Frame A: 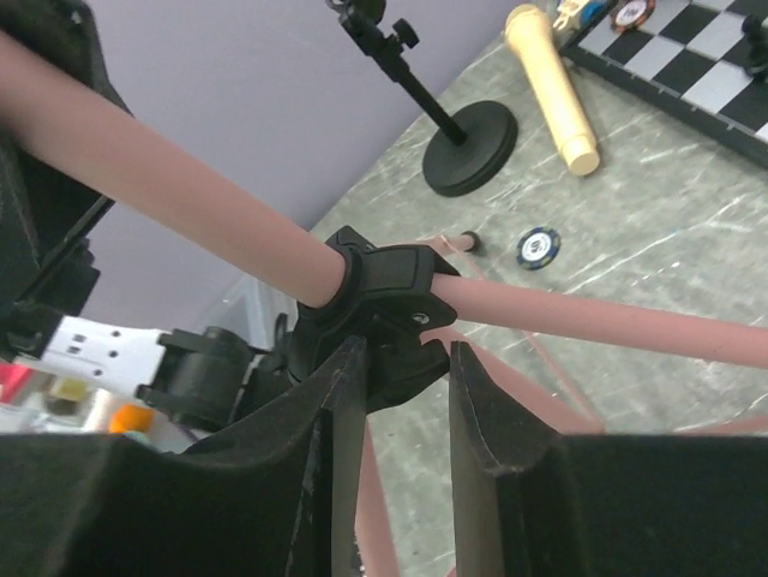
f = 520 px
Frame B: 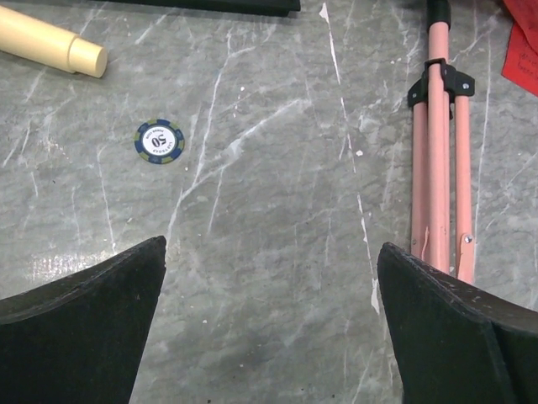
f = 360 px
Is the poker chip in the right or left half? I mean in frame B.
Left

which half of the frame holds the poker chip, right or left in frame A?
Right

